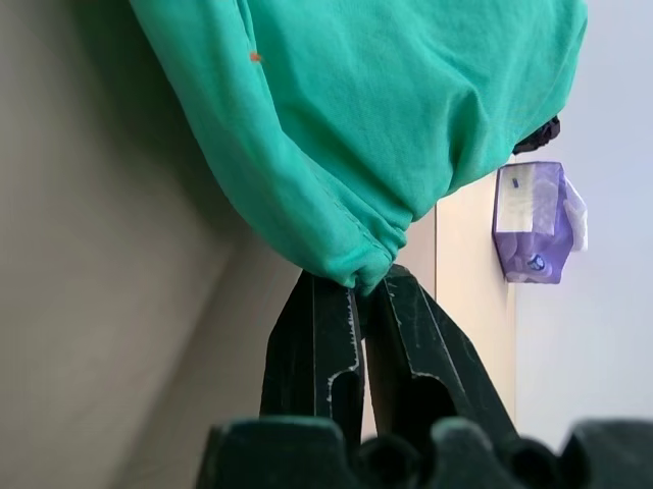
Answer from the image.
Camera-to-point at column 515, row 267 range? No need to be exact. Reply in plain English. -> Roughly 17 inches from the viewpoint.
Compare the depth of the point at column 441, row 233 and the point at column 318, row 165; which is closer to the camera? Reply in plain English. -> Pretty sure it's the point at column 318, row 165.
Work out how far the point at column 416, row 98 is from the camera's viewpoint. No need to be exact. Reply in plain English. -> 3 inches, roughly.
Let me check the distance from the point at column 416, row 98 to the point at column 62, row 193. No need to be exact. Reply in plain English. -> I'd say 3 inches.
distance from camera to the point at column 231, row 179? No need to be exact. Reply in plain English. -> About 3 inches from the camera.
